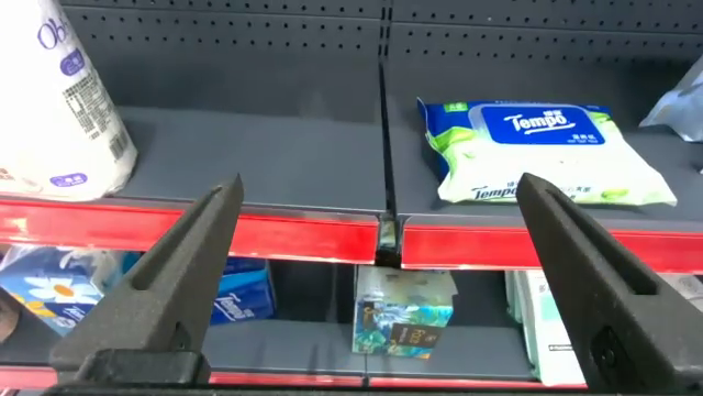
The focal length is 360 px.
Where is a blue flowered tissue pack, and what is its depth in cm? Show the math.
Pixel: (403, 308)
Edges: (354, 309), (451, 316)
Size in pixels = sqrt((451 - 354)^2 + (316 - 309)^2) = 97 px
Real size ≈ 12.7 cm
Distance = focal length * real size / size in pixels = 360 * 12.7 / 97 = 47.1 cm
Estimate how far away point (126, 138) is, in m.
0.31
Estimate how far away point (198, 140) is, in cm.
35.4
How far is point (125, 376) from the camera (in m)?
0.06
